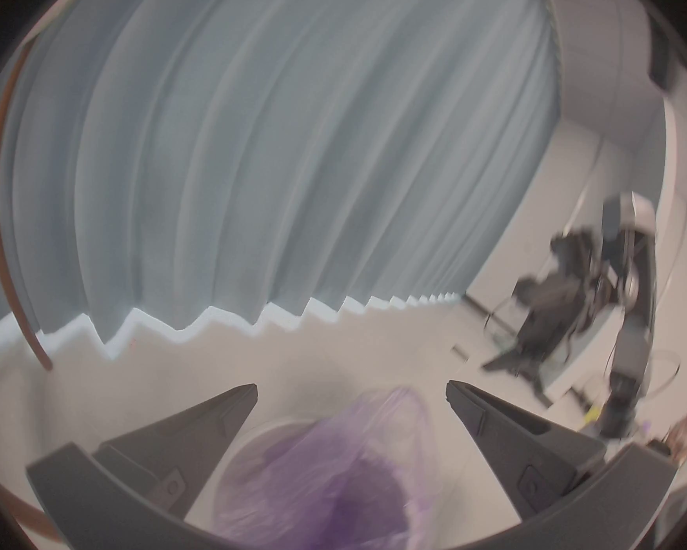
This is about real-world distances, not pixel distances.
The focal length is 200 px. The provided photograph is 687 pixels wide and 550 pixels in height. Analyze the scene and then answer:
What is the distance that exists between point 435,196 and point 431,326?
803 mm

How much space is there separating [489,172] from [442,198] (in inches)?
19.35

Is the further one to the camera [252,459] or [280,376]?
[280,376]

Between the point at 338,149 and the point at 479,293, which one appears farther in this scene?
the point at 479,293

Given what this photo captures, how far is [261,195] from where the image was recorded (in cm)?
44.6

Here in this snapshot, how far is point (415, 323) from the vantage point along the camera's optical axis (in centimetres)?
116.4

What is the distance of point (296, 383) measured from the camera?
50.4 cm

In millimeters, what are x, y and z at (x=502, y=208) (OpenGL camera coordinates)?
(1408, 609, -1479)

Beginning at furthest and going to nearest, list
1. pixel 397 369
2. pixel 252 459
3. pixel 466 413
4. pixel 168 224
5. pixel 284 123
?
pixel 397 369, pixel 284 123, pixel 168 224, pixel 252 459, pixel 466 413

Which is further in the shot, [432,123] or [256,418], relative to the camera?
[432,123]

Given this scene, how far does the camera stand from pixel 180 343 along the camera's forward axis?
436 mm

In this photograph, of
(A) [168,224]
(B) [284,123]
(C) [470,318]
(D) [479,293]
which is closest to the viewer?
(A) [168,224]

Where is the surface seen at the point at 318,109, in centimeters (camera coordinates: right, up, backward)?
(-5.4, 35.4, -36.5)

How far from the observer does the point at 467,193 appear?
96.5cm

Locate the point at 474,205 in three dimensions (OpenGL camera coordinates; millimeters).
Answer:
(805, 439, -1093)

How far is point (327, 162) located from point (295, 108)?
17.6cm

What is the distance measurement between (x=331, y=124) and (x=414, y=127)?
284 mm

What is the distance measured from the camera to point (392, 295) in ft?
3.82

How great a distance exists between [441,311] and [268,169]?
63.50 inches

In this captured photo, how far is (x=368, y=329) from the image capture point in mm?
894

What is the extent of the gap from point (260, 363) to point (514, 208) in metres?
2.58

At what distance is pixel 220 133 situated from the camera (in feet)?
1.02

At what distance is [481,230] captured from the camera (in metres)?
1.41
